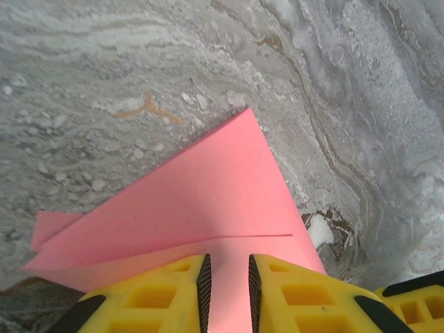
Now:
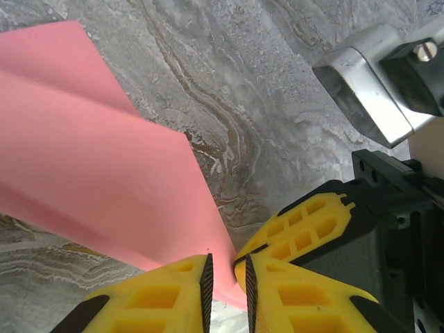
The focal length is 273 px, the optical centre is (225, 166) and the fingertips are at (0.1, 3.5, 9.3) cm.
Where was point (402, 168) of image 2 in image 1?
out of view
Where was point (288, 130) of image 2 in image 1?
[407, 186]
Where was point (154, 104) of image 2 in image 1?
[306, 187]
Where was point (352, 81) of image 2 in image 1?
out of view
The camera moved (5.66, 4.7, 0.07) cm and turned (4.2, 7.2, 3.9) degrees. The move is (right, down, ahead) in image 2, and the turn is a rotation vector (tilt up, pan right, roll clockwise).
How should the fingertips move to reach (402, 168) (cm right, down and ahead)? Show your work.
In image 1: out of view, so can't triangulate
Depth ≈ 13.0 cm
Right of the camera = (x - centre x) * depth / focal length = (402 - 225) * 13.0 / 273 = 8.4 cm
Down from the camera = (y - centre y) * depth / focal length = (168 - 166) * 13.0 / 273 = 0.1 cm
Offset = (right, down, depth) - fingertips = (8.4, 0.1, 13.0) - (0.1, 3.5, 9.3) = (8.3, -3.4, 3.7) cm
Is that point where the fingertips would close? no
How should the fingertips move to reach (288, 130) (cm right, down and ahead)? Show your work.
In image 1: (407, 186)
Lens distortion: small
Corrected for the turn = (407, 186) rotated by (-4.2, -7.2, -3.9) degrees = (363, 194)
Disparity in x = 363 - 288 = 75 px
Pixels from centre = 363 - 225 = 138 px
Depth = (focal length * move right - pixels from centre * move ahead) / disparity = (273 * 5.66 - 138 * 0.07) / 75 = (1545.18 - 9.66) / 75 = 1535.52 / 75 = 20.5 cm
Right of the camera = (x - centre x) * depth / focal length = (288 - 225) * 20.5 / 273 = 4.7 cm
Down from the camera = (y - centre y) * depth / focal length = (130 - 166) * 20.5 / 273 = -2.7 cm
Offset = (right, down, depth) - fingertips = (4.7, -2.7, 20.5) - (0.1, 3.5, 9.3) = (4.6, -6.2, 11.2) cm
Is that point where the fingertips would close? no
